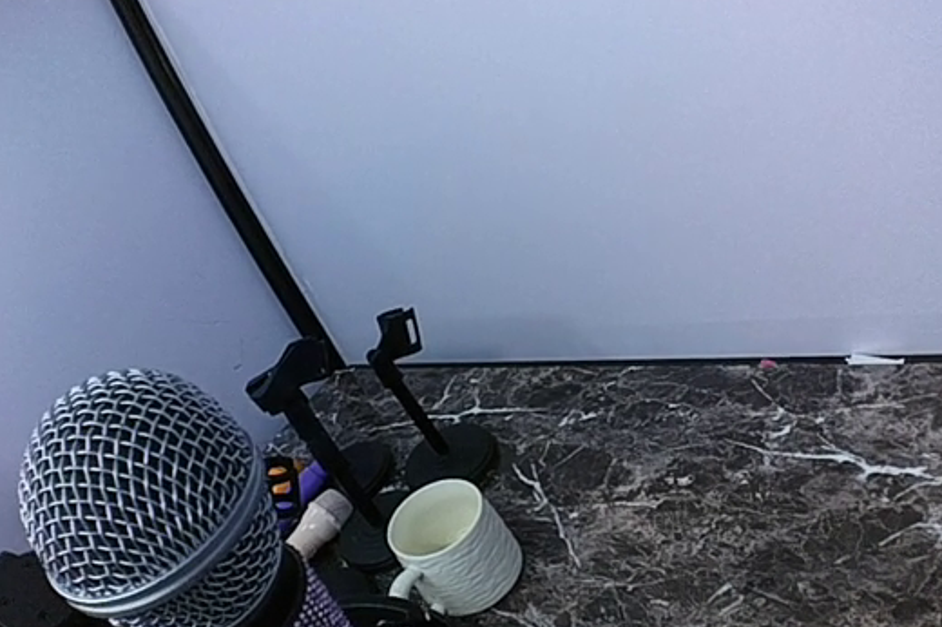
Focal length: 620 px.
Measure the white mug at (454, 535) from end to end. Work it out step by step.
Physical size ~ 12.0 cm
Edges: (454, 481), (454, 615)
Size in pixels = 615 - 481 = 134 px
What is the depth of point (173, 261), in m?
0.86
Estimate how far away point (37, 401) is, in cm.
69.0
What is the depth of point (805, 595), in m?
0.40
